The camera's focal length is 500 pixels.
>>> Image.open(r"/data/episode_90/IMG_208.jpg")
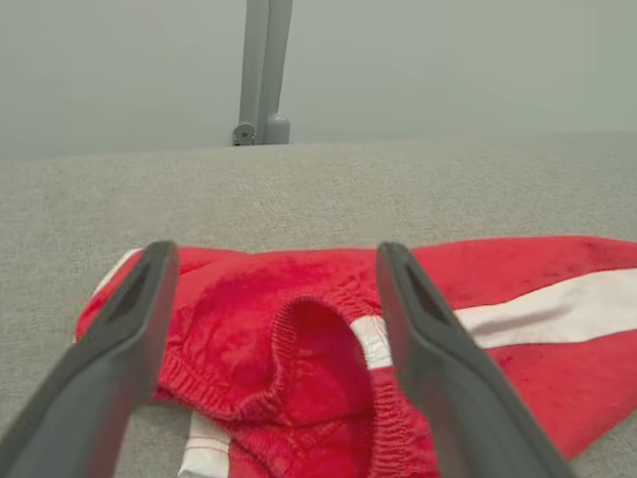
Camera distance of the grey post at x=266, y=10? 67.1 cm
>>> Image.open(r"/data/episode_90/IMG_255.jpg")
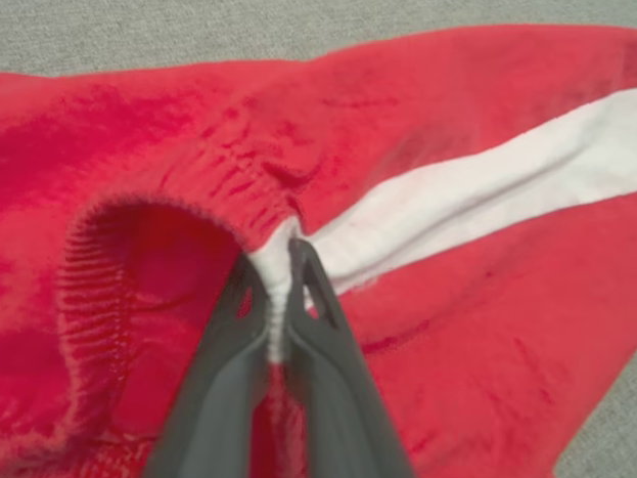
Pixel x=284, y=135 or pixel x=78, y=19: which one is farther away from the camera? pixel x=78, y=19
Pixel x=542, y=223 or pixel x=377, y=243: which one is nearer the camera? pixel x=377, y=243
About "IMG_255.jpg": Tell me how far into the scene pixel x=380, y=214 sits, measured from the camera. 13.7 cm
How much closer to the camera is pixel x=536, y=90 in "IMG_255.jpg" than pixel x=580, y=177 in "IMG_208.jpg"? 33.1 cm
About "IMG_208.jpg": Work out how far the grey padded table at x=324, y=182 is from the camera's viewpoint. 41.7 cm
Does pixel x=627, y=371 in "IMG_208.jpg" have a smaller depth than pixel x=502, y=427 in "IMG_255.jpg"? nope
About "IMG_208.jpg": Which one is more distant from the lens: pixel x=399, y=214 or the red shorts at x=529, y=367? pixel x=399, y=214
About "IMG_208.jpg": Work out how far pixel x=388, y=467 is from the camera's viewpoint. 19.6 cm
